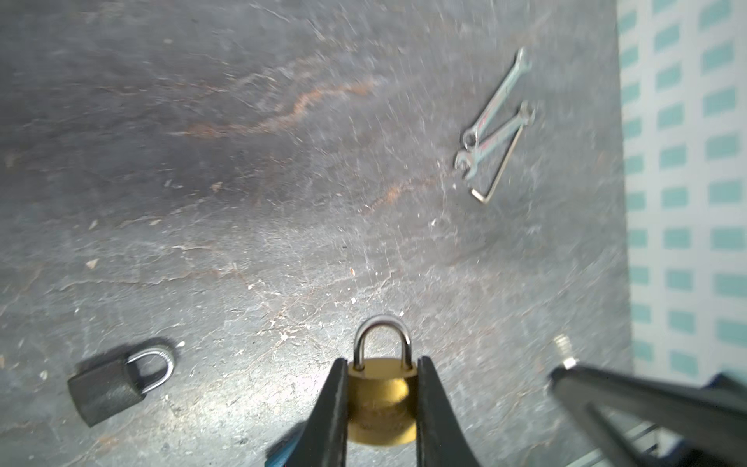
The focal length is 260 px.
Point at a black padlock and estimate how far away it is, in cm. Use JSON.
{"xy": [105, 390], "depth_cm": 16.6}
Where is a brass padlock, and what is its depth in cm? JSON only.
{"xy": [382, 380], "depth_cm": 7.9}
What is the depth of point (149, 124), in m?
0.189
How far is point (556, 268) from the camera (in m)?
0.354
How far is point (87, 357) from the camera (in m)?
0.173
